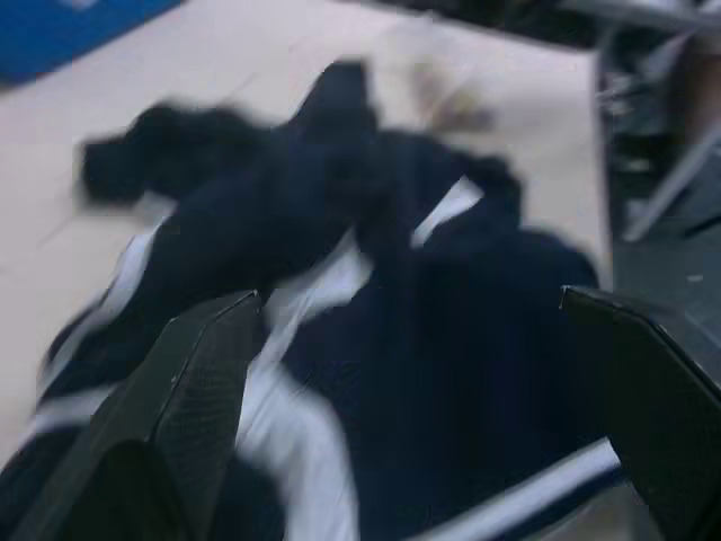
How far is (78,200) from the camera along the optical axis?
1.023 ft

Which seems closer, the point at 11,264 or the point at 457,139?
the point at 11,264

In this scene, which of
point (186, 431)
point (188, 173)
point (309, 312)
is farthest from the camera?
point (188, 173)

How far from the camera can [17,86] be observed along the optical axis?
15.59 inches

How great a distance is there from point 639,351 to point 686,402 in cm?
1.2

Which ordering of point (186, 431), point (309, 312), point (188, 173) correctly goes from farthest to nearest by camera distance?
point (188, 173), point (309, 312), point (186, 431)

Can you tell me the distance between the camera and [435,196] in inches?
12.37

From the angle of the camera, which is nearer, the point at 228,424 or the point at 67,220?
the point at 228,424

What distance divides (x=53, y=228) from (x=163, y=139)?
0.102m

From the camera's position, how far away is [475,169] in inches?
13.78

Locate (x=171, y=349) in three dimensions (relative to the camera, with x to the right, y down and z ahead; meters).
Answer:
(-0.030, 0.012, 0.070)

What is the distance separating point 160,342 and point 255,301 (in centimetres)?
3.0

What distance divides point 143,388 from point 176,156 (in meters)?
0.314

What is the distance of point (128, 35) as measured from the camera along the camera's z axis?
485 mm

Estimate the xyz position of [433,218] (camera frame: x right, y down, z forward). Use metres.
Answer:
(0.049, -0.036, 0.300)

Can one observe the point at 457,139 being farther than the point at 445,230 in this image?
Yes

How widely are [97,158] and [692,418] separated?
377 millimetres

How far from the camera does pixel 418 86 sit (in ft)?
1.551

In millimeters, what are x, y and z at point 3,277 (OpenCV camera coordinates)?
(-213, 4, 261)

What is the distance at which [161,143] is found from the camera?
33.9 cm

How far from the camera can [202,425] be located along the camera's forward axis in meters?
0.068

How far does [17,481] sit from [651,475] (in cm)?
21.5

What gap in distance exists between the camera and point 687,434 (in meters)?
0.063
